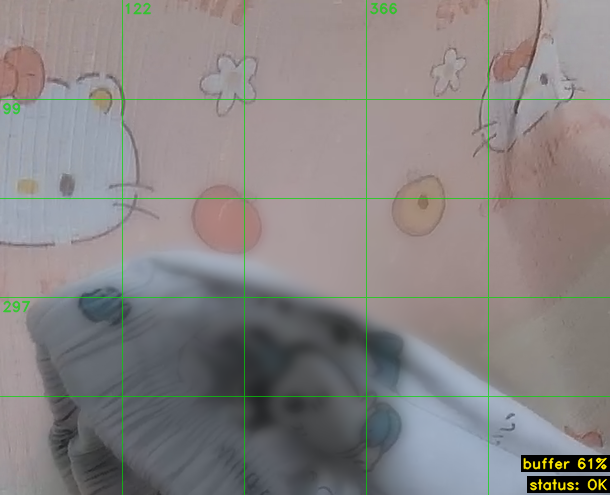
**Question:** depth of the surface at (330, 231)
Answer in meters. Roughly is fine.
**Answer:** Relative to the camera, the surface at (330, 231) sits at a depth of 0.52 metres.

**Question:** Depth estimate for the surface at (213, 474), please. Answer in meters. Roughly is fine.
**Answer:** The z-distance from the camera to the surface at (213, 474) is 0.09 metres.

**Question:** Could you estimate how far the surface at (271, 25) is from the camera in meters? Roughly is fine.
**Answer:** The camera depth at the surface at (271, 25) is 0.45 metres.

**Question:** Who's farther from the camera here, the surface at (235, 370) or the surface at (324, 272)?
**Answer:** From the camera's viewpoint, the farther of the surface at (235, 370) and the surface at (324, 272) is the surface at (324, 272).

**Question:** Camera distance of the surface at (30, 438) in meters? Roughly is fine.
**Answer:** The camera sees the surface at (30, 438) at a depth of 0.22 metres.

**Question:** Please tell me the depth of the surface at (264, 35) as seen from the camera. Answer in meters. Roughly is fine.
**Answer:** By my estimate, the surface at (264, 35) is 0.45 metres from the camera.

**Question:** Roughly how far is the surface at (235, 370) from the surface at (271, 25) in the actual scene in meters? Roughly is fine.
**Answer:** The surface at (271, 25) lies at a distance from the surface at (235, 370) of about 0.43 metres.

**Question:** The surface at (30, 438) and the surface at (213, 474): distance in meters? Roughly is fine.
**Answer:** The distance from the surface at (30, 438) to the surface at (213, 474) is 0.19 metres.

